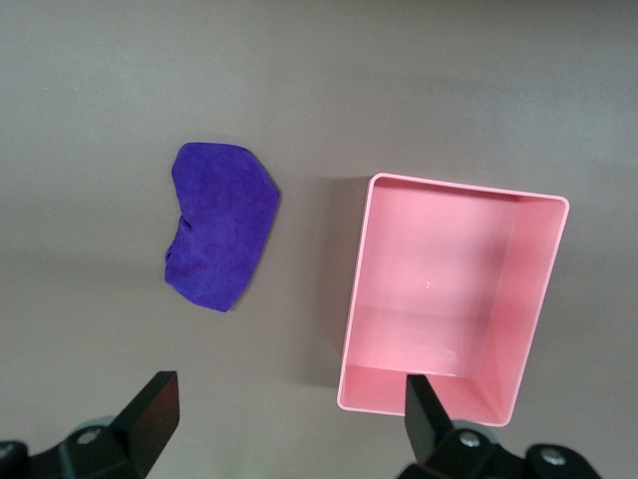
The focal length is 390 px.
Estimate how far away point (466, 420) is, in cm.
52.9
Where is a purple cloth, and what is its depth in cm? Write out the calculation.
Pixel: (226, 194)
Opposite edges: (216, 310), (228, 145)
Span in pixels = √((228 - 216)² + (310 - 145)²) = 165 px
Actual span ≈ 25.0 cm
Depth = focal length × actual span / span in pixels = 390 × 25.0 / 165 = 59.1 cm
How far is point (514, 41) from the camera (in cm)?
50.9
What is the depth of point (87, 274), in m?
0.59
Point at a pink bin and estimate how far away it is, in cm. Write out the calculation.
Pixel: (455, 261)
Opposite edges: (354, 288), (538, 315)
Span in pixels = √((538 - 354)² + (315 - 288)²) = 186 px
Actual span ≈ 25.0 cm
Depth = focal length × actual span / span in pixels = 390 × 25.0 / 186 = 52.4 cm
